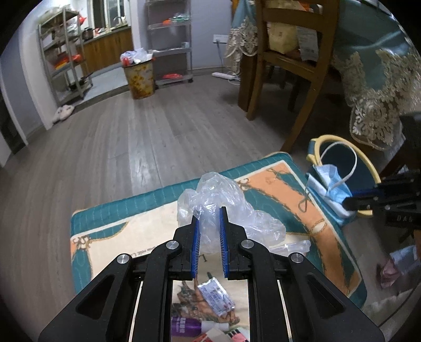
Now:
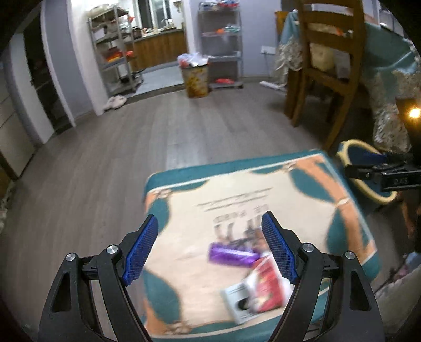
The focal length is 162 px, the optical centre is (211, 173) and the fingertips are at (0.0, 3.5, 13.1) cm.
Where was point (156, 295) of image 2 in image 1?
out of view
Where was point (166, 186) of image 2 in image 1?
[85, 232]
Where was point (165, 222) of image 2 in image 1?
[89, 279]
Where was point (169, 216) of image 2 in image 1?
[91, 272]
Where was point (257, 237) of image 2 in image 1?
[196, 300]
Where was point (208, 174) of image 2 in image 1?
[130, 213]
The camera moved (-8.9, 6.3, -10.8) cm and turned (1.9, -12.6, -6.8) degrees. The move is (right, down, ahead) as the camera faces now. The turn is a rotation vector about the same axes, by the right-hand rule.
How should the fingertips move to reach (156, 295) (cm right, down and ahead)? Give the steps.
In image 1: out of view, so can't triangulate
Estimated depth ≈ 21.5 cm
Right of the camera ≈ -9.7 cm
Down from the camera ≈ 21.5 cm
Offset = (right, down, depth) − fingertips = (-9.7, 21.5, 21.5) − (0.0, 3.5, 13.1) = (-9.7, 18.0, 8.4) cm
Would closing now pinch that exact spot? no
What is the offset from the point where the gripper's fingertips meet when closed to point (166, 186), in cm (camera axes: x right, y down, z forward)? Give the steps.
In image 1: (85, 232)
Lens distortion: too large to triangulate
Estimated depth ≈ 37.5 cm
Right of the camera ≈ -10.6 cm
Down from the camera ≈ 3.1 cm
Offset = (right, down, depth) − fingertips = (-10.6, 3.1, 37.5) − (0.0, 3.5, 13.1) = (-10.6, -0.4, 24.4) cm
Would closing now pinch that exact spot? no
